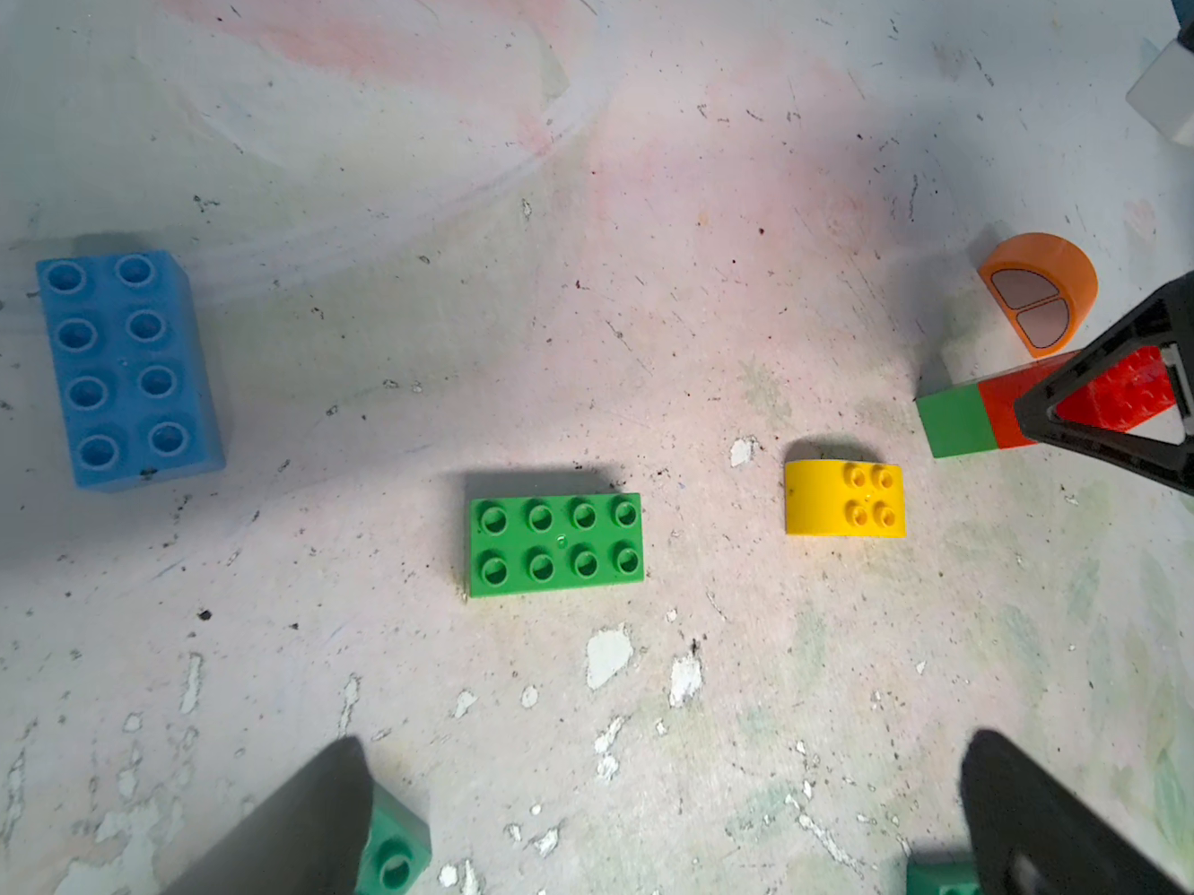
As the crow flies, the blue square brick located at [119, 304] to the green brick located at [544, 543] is 5.7 inches.
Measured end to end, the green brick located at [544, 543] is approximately 2.4 inches.
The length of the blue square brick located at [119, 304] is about 2.5 inches.
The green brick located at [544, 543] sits 8.5 inches from the camera.
